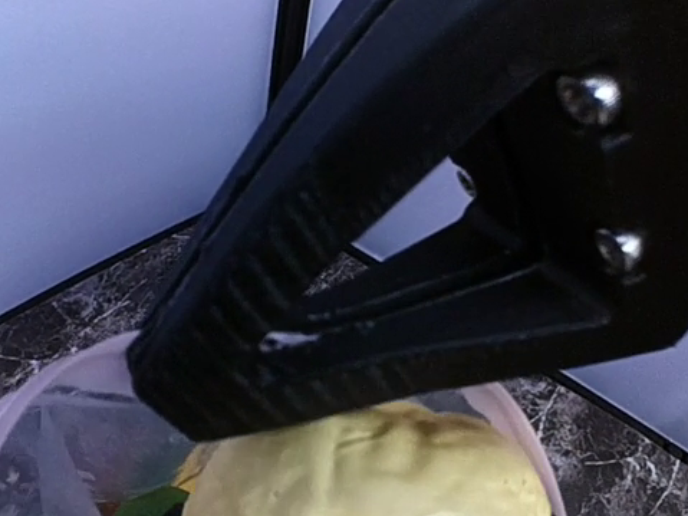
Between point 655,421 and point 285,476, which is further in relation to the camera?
point 655,421

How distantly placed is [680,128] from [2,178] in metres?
0.517

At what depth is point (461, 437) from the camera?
0.242 ft

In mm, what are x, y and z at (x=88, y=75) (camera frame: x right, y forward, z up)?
(-256, 426, 183)

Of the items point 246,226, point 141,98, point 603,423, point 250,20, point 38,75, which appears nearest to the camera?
point 246,226

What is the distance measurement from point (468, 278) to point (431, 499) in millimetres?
34

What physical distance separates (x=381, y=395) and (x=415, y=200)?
56.9 centimetres

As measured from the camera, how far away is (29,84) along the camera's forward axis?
1.241ft

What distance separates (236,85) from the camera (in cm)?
59.7

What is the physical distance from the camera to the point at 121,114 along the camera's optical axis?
1.579 ft

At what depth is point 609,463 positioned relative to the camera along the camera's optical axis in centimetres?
41.4

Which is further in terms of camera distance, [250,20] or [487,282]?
[250,20]

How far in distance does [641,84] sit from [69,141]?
52.2cm

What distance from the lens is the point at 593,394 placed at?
54.8 centimetres

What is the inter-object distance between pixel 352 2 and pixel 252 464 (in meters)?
0.068

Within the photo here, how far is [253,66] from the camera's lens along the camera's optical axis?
603mm

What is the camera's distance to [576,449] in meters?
0.425

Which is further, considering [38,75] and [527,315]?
[38,75]

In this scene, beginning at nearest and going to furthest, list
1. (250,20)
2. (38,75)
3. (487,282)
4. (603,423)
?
(487,282), (38,75), (603,423), (250,20)

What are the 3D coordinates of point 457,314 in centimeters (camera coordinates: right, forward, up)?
(1.6, 6.8, -0.8)

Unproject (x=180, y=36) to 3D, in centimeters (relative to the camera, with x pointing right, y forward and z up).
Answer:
(-18.2, 49.2, 24.7)

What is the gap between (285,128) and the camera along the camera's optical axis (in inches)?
2.14

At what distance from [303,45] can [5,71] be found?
384mm
